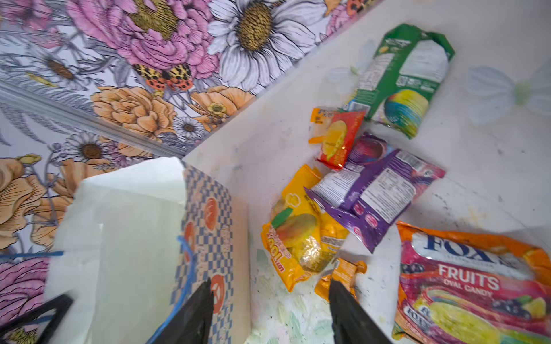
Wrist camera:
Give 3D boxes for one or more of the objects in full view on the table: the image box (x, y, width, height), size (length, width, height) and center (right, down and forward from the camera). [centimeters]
- purple candy wrapper: [306, 133, 139, 120]; [13.5, 11.8, 6.1]; [14.7, 2.1, 30.3] cm
- green candy wrapper: [343, 24, 112, 115]; [16.1, 11.0, 4.0]; [20.7, -14.4, 33.1] cm
- orange candy wrapper: [309, 108, 56, 62]; [12.6, 10.0, 5.4]; [10.2, -6.1, 38.1] cm

